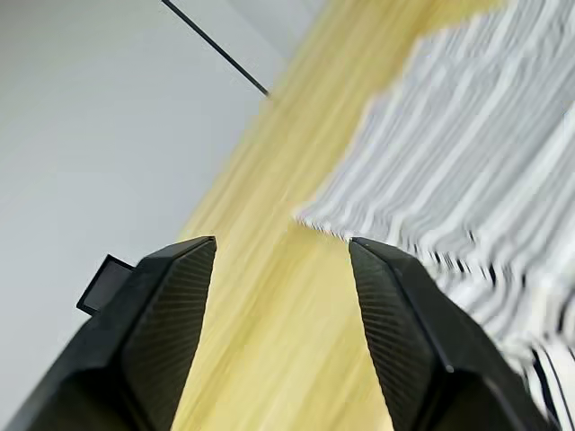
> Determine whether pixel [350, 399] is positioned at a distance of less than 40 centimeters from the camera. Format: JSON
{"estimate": true}
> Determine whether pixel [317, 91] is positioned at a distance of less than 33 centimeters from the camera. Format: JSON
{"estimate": false}
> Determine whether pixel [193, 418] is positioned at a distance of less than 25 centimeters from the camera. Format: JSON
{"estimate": false}
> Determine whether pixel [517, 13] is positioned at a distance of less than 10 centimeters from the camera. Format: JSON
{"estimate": false}
